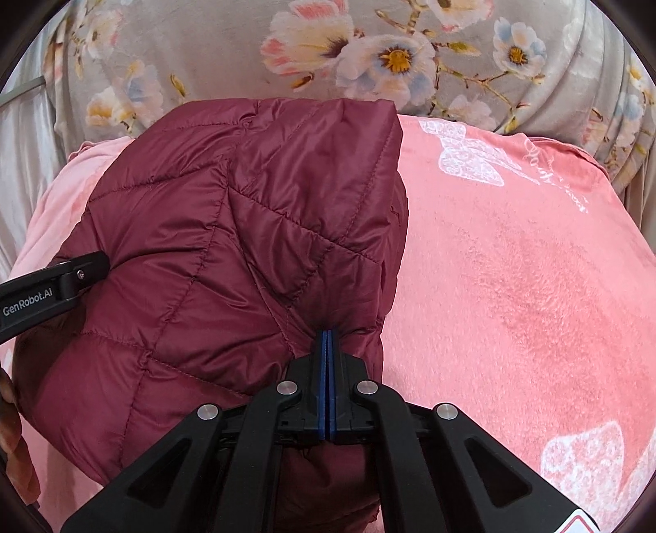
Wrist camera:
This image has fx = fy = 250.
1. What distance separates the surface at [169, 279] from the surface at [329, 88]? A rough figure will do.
499 mm
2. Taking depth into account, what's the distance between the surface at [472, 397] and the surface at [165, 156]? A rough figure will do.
233 mm
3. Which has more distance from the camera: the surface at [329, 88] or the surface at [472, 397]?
The surface at [329, 88]
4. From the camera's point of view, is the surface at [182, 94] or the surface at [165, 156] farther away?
The surface at [182, 94]
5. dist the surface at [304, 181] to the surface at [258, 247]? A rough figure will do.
37 mm
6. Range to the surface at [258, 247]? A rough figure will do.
110 mm
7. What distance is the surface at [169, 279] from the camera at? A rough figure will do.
103 mm
